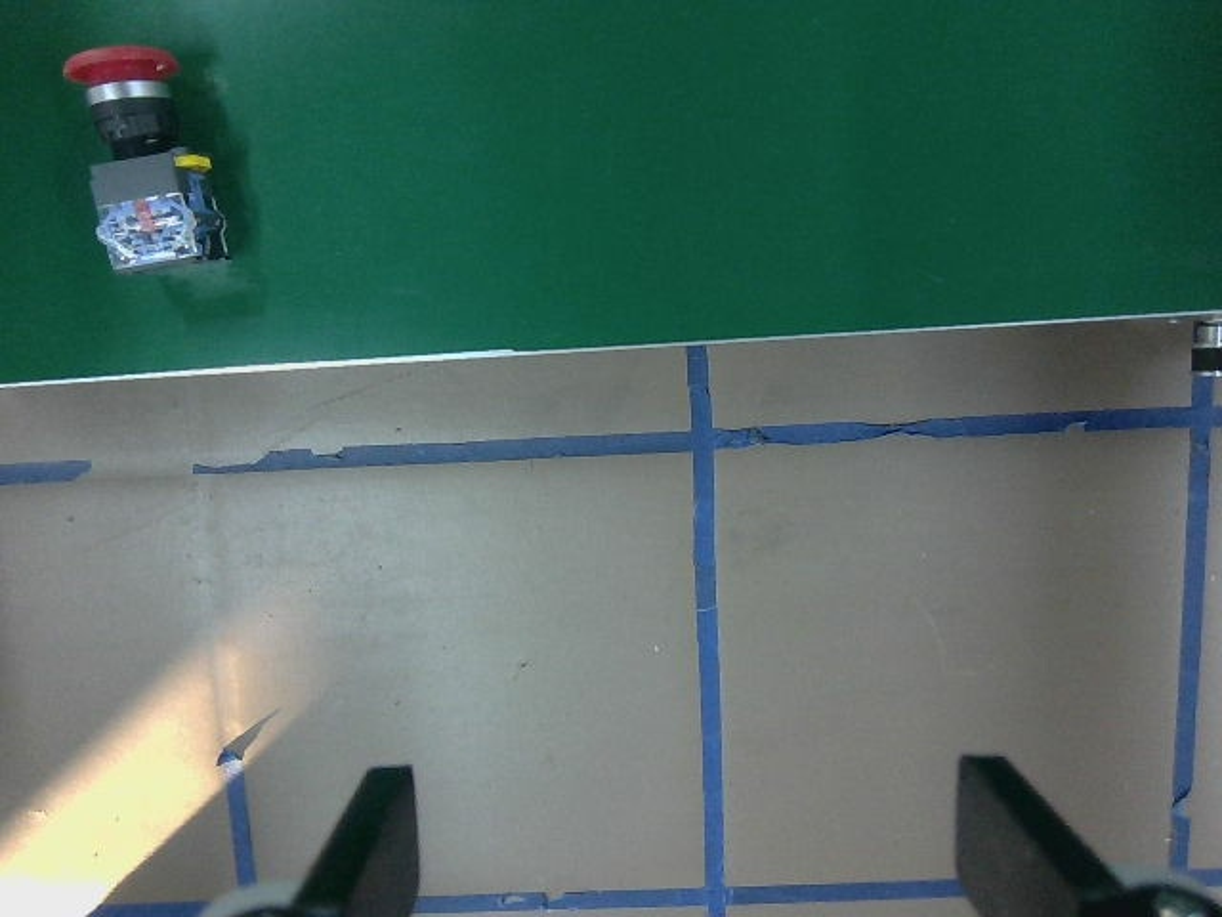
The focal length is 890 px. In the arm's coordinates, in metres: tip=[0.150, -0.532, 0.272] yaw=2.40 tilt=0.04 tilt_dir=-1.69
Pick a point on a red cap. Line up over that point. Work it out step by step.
Red cap: at (125, 62)
Spot straight below the gripper: (655, 533)
Offset right in the picture ≈ -0.193 m
Offset up in the picture ≈ 0.195 m
Picture right, in the arm's axes = (cos(yaw), sin(yaw)) = (cos(2.40), sin(2.40)) = (-0.737, 0.675)
Picture up, in the arm's axes = (-sin(yaw), cos(yaw)) = (-0.675, -0.737)
Move = offset right × picture right + offset up × picture up = -0.193 × (-0.737, 0.675) + 0.195 × (-0.675, -0.737) = (0.011, -0.274) m
Target = tip + move = (0.150, -0.532) + (0.011, -0.274) = (0.161, -0.806) m
Length of the move = √(0.011² + (-0.274)²) = 0.274 m
Lined up to begin with (within 0.02 m)? 0.274 ≥ 0.02, so no
